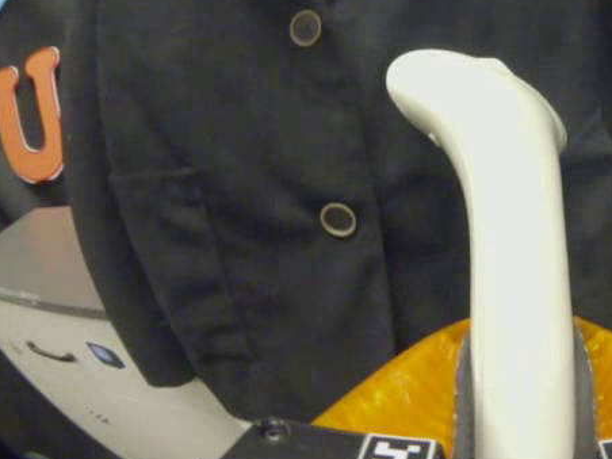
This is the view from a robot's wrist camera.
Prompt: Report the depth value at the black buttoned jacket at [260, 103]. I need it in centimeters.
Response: 24.9cm

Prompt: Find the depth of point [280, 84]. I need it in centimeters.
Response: 24.2cm

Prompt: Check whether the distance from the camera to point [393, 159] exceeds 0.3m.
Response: no

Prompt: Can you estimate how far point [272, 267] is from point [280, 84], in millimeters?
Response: 123mm

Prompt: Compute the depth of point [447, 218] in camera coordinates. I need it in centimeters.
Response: 24.2cm

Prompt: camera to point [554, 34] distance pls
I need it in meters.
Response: 0.196m

